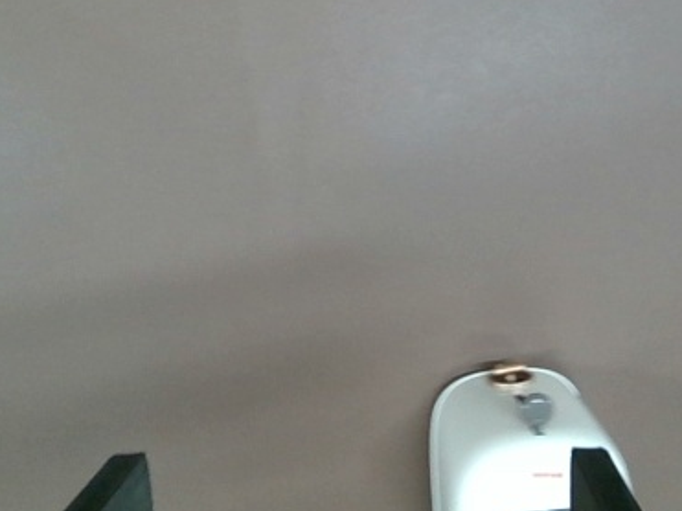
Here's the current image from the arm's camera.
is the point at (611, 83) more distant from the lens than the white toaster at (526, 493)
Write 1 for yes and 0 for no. 1
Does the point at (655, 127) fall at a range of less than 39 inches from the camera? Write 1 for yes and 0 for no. 1
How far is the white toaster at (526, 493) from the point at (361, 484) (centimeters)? 21.1 centimeters
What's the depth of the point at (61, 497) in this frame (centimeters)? 69.9 centimeters
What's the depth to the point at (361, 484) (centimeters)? 68.0 centimeters
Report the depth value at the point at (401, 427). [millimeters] 668 millimeters
